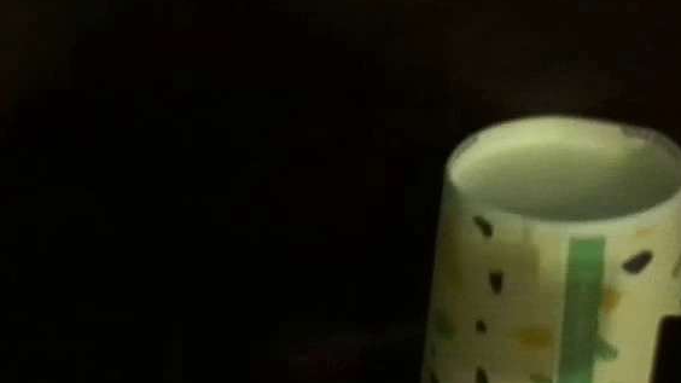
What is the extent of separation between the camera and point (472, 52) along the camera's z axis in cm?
25.2

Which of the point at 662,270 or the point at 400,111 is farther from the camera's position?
the point at 400,111

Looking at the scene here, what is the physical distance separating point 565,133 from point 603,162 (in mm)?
16

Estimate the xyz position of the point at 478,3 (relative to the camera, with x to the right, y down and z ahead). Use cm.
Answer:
(3.6, -5.0, 24.2)

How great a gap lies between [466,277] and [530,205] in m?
0.027

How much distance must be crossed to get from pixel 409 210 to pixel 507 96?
2.09 inches

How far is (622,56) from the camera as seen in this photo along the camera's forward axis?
24.8 centimetres

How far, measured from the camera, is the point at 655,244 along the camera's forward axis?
0.725 feet

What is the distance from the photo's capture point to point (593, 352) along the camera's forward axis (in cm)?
23.0

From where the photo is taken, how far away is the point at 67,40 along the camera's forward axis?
0.260m

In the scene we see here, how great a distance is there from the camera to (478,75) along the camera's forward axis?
25.6cm

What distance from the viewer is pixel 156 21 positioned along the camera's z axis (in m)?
0.253

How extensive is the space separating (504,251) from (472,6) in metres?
0.066

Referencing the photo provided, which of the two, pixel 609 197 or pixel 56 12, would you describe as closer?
pixel 609 197

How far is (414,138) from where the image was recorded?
273mm

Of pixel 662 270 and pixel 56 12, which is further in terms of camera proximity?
pixel 56 12

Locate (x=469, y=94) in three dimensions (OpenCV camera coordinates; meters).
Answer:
(0.036, -0.027, 0.261)

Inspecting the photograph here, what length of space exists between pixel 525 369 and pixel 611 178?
54 millimetres

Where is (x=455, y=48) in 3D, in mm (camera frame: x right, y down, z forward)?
(31, -39, 251)

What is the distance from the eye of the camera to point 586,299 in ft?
0.734
